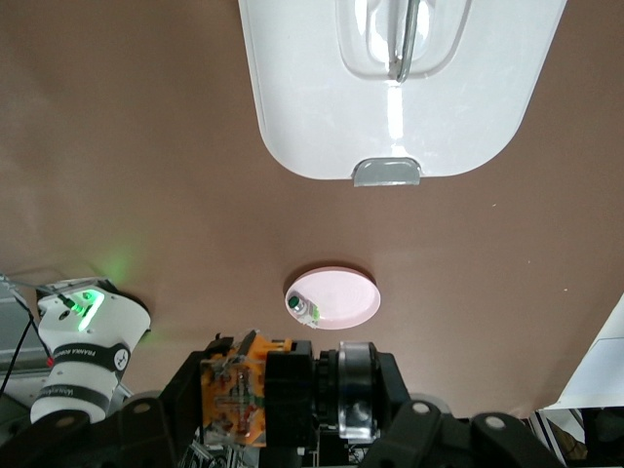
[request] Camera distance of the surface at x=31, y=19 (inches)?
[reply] 16.4 inches
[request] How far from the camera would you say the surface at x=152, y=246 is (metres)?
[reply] 0.658 metres
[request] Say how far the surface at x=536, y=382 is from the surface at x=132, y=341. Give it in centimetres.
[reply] 100.6 centimetres
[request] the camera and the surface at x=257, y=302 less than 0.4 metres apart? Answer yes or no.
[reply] no
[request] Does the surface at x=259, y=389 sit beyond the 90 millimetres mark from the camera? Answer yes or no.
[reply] yes
